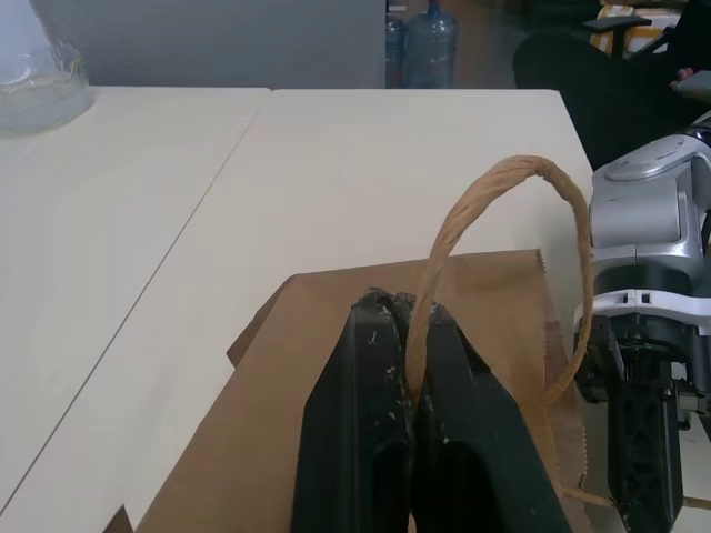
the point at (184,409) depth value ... 27 centimetres
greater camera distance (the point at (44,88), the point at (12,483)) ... The point at (44,88)
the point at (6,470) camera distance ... 24 centimetres
